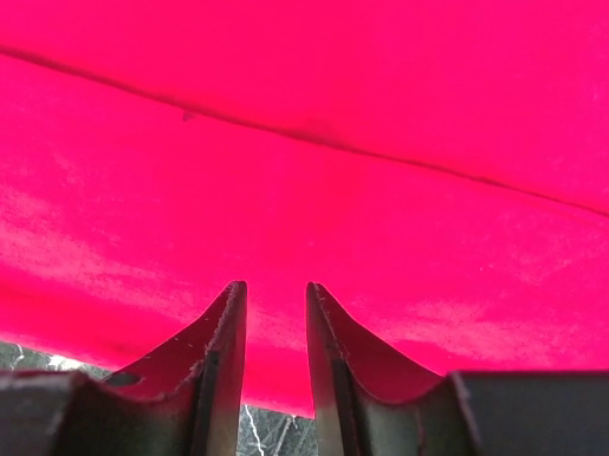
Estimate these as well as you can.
[request] Between the spot at (401, 380) and the spot at (407, 1), which is further from where the shot was taken?
[reply] the spot at (407, 1)
[request] camera-to-spot at (86, 316) minus camera-to-spot at (368, 389)?
[reply] about 9.9 cm
